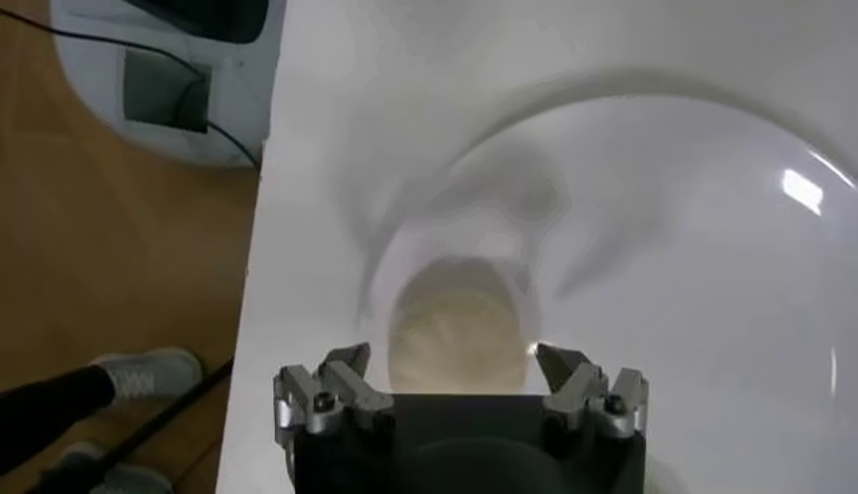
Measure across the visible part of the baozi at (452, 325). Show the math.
Physical size ≈ 7.2 cm
Opposite edges: (392, 325), (519, 325)
Size in pixels = 519 - 392 = 127 px
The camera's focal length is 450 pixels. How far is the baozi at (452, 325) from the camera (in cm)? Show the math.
Distance = focal length * physical size / size in pixels = 450 * 7.2 / 127 = 25.5 cm
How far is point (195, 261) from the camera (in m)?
1.085
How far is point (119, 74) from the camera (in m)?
0.810
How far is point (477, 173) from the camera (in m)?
0.246
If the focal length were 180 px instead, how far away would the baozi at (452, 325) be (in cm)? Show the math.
Distance = focal length * physical size / size in pixels = 180 * 7.2 / 127 = 10.2 cm
